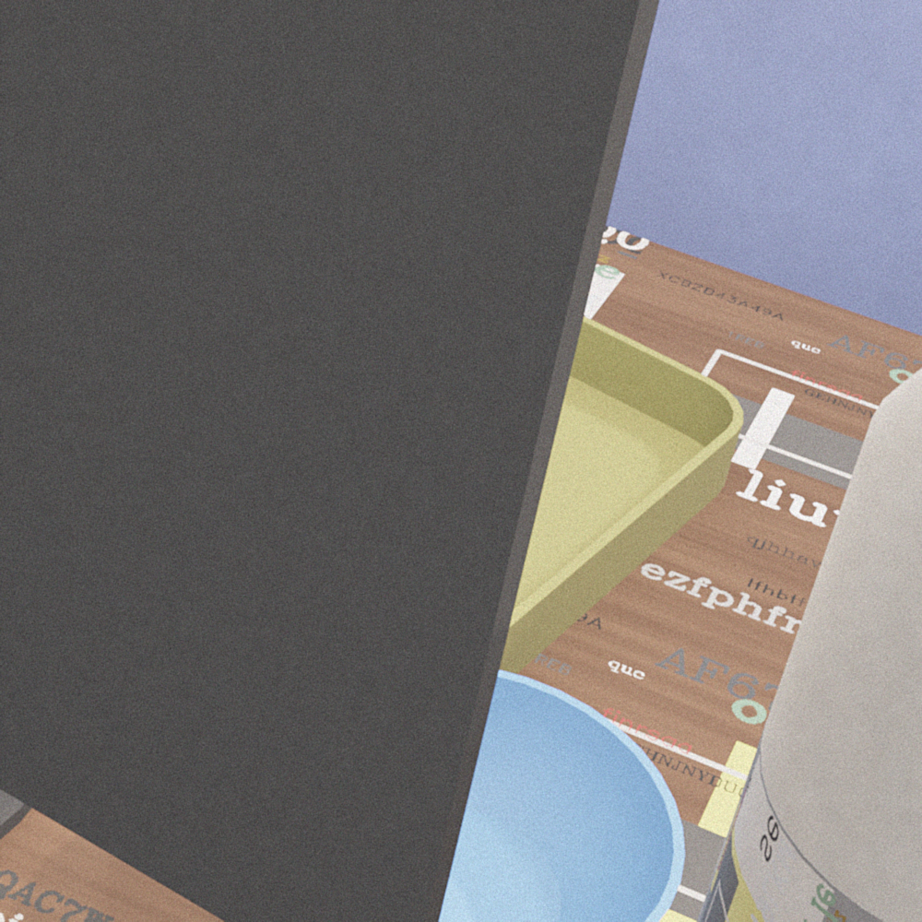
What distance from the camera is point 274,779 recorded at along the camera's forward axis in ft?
1.341

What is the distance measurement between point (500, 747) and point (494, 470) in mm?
275

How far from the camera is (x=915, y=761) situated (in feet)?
1.197

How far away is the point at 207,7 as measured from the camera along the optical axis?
1.088ft

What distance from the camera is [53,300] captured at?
14.95 inches

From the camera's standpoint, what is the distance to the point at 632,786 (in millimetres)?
586

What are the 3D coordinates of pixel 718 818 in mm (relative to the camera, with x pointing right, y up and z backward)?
(79, -109, -622)

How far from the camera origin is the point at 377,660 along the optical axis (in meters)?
0.379

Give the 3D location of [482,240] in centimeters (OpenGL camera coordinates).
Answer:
(0.3, 3.5, -32.5)

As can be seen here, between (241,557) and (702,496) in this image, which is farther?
(702,496)

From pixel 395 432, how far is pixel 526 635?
0.307 meters

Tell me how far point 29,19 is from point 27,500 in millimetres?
102

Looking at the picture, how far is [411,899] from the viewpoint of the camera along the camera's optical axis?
0.404m

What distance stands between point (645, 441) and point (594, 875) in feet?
0.775

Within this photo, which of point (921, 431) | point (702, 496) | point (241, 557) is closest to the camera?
point (921, 431)

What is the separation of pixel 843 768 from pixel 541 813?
0.229m

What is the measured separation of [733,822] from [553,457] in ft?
1.105

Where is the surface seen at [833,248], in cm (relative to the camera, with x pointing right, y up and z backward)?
(20.4, 11.7, -112.3)

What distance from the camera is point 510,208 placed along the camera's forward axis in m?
0.319

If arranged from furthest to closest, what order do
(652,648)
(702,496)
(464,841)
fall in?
1. (702,496)
2. (652,648)
3. (464,841)

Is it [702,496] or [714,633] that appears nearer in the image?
[714,633]

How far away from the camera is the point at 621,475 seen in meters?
0.756

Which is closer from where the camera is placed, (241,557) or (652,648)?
(241,557)
